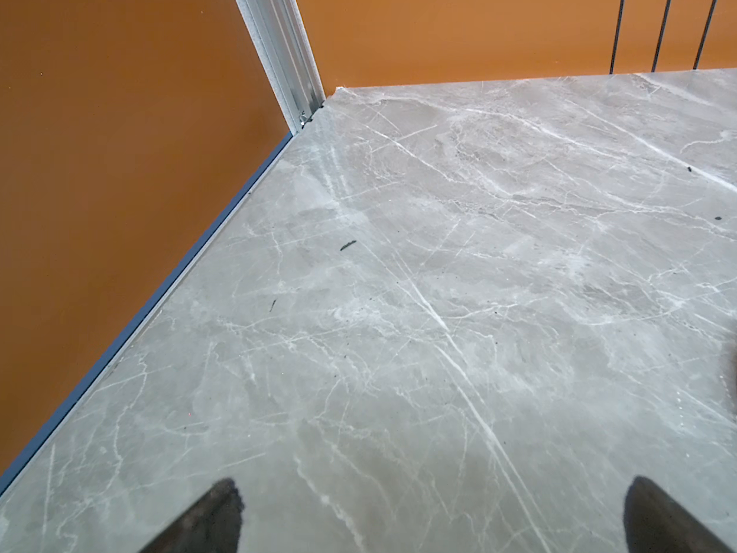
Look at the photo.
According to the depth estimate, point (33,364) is 27 centimeters from the camera.
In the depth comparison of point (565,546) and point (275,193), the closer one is point (565,546).
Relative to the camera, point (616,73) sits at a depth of 36 centimeters.
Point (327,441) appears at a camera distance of 19 centimeters.
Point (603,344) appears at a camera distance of 17 centimeters.
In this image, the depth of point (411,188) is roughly 30 centimeters.
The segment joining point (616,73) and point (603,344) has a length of 32 centimeters.
